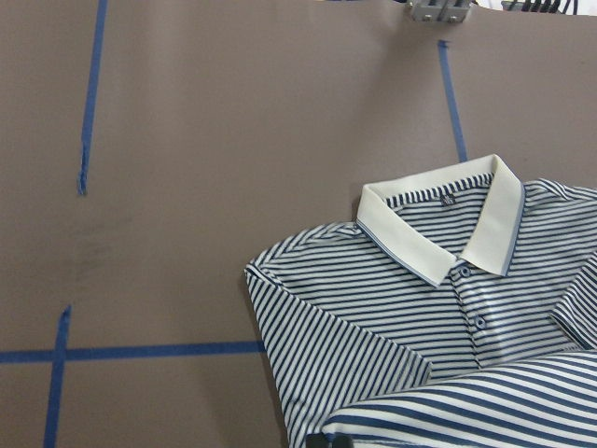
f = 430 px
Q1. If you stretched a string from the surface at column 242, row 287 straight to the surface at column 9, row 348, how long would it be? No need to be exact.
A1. 8 inches

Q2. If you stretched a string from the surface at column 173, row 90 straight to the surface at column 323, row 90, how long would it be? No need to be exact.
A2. 6 inches

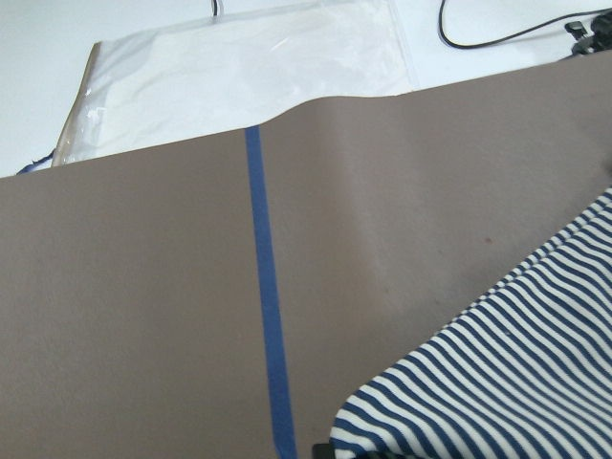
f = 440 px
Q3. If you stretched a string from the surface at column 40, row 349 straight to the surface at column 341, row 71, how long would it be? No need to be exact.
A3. 15 inches

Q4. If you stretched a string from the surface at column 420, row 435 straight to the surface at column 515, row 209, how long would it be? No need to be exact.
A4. 6 inches

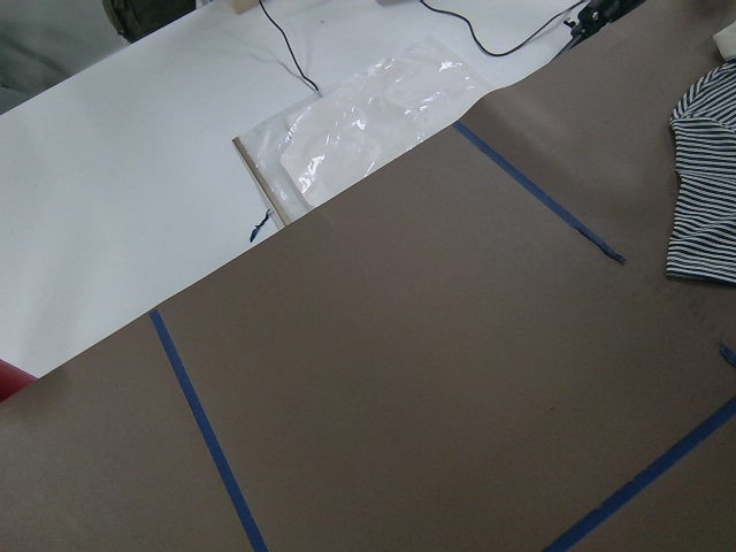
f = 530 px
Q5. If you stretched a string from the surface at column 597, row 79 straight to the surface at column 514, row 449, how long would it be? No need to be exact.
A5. 17 inches

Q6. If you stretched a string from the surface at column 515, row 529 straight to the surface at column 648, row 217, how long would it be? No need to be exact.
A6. 13 inches

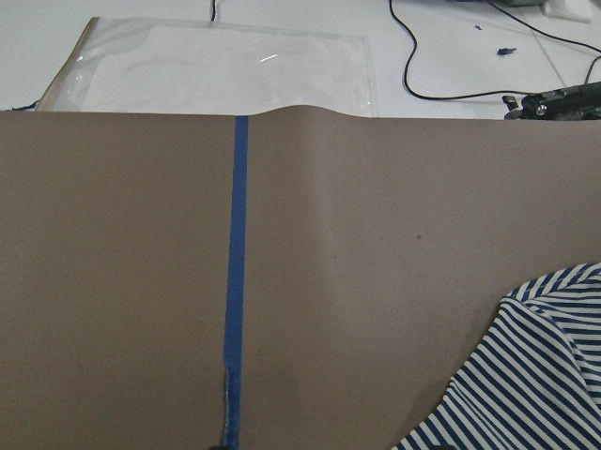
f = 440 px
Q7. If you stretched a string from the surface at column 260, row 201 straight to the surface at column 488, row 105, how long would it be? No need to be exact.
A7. 15 inches

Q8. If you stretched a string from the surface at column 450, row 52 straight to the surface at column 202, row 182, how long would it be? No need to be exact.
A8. 18 inches

